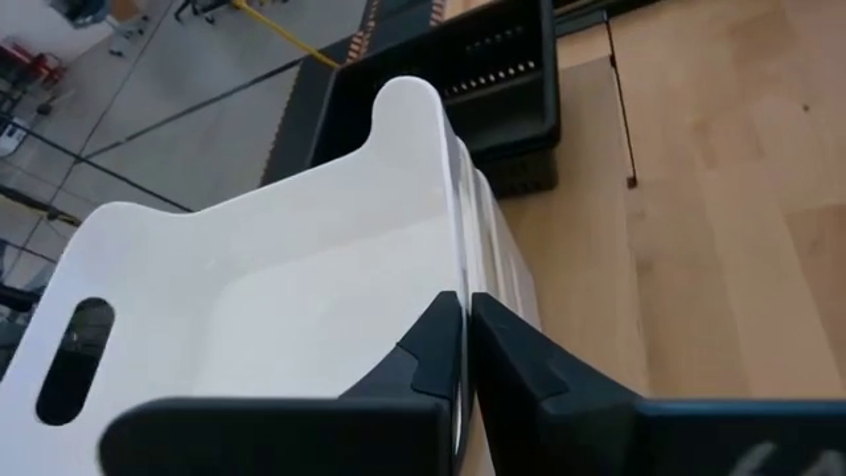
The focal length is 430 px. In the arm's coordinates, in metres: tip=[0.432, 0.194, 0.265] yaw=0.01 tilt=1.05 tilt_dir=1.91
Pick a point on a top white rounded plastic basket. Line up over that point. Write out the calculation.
Top white rounded plastic basket: pixel (266, 279)
Spot straight below the gripper: (629, 458)
Offset right in the image ≈ -0.137 m
Offset up in the image ≈ 0.072 m
Image right, in the arm's axes = (cos(yaw), sin(yaw)) = (cos(0.01), sin(0.01)) = (1.000, 0.010)
Image up, in the arm's axes = (-sin(yaw), cos(yaw)) = (-0.010, 1.000)
Move = offset right × image right + offset up × image up = -0.137 × (1.000, 0.010) + 0.072 × (-0.010, 1.000) = (-0.138, 0.071) m
Target = tip + move = (0.432, 0.194) + (-0.138, 0.071) = (0.294, 0.265) m
Distance to move = √((-0.138)² + 0.071²) = 0.155 m
Lined up before moving (within 0.02 m)? 0.155 ≥ 0.02, so no
